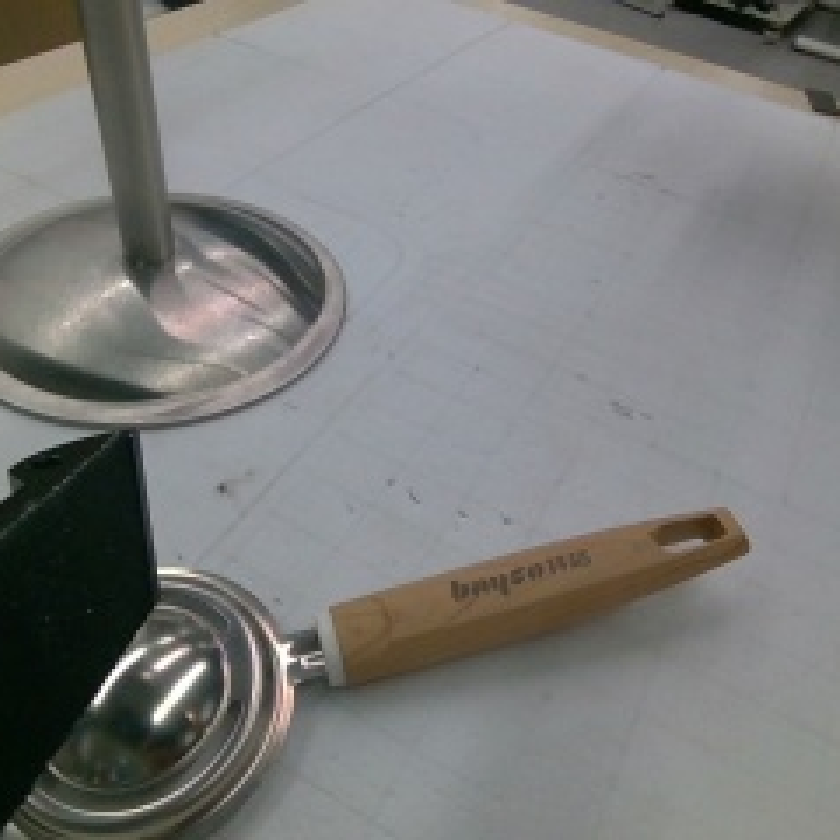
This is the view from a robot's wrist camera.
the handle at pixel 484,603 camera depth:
7.8 in
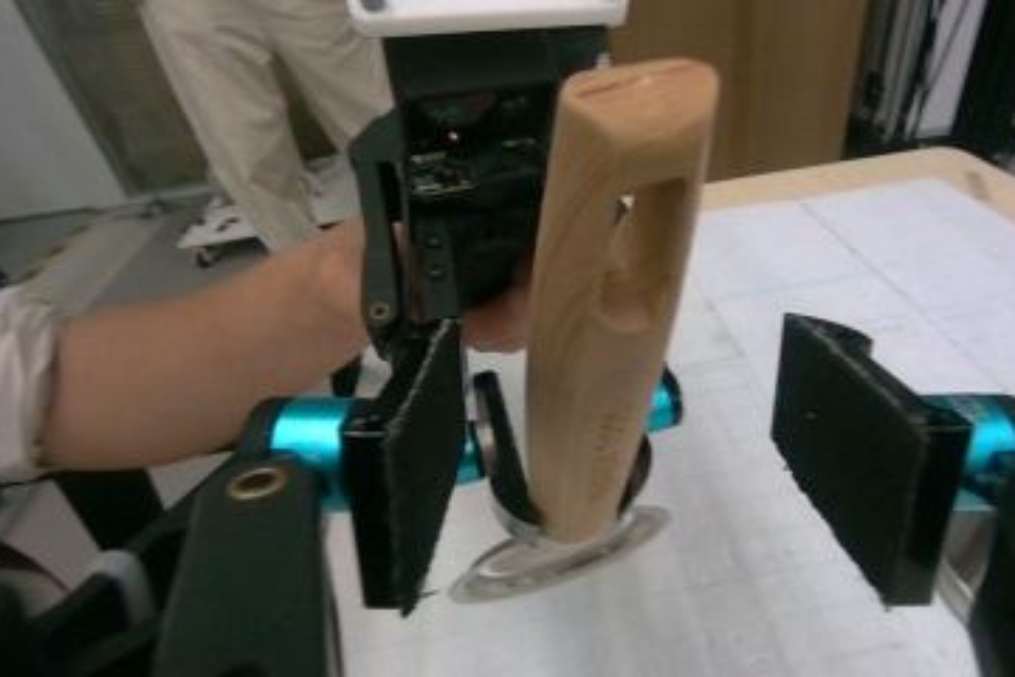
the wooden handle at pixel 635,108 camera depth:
2.6 in
